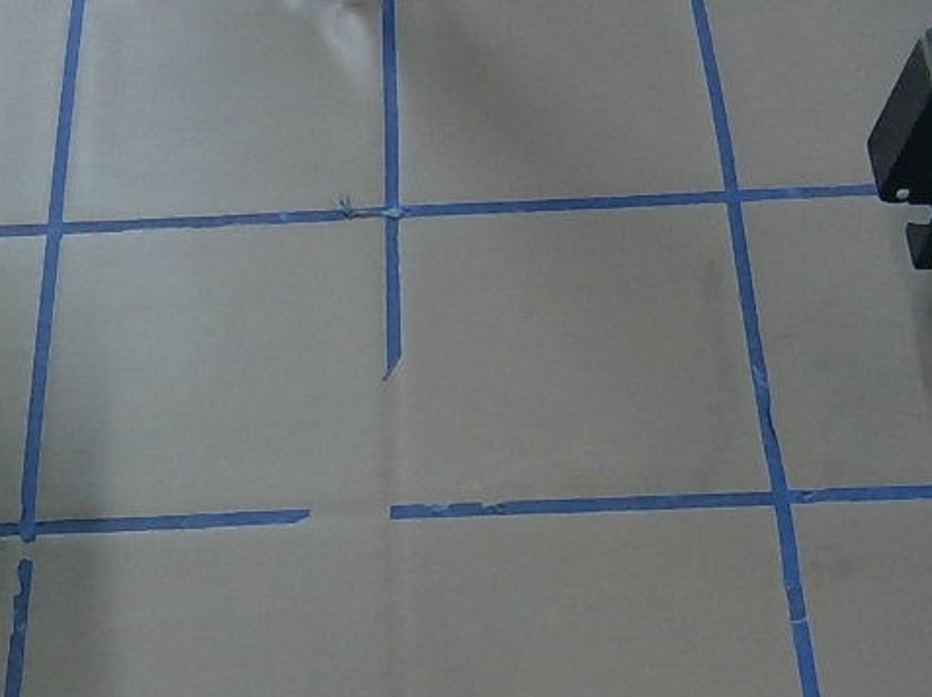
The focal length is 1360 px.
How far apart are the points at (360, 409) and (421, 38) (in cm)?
32.7
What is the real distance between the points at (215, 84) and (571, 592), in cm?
48.7
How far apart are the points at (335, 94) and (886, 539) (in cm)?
51.6
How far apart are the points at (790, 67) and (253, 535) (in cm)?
53.8
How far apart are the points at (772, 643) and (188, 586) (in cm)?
36.5
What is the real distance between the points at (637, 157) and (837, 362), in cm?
21.2
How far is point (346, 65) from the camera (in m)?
1.04
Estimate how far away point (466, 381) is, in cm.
92.2
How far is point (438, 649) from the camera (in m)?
0.84
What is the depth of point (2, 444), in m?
0.92
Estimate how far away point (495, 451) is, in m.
0.90
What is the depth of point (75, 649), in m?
0.86
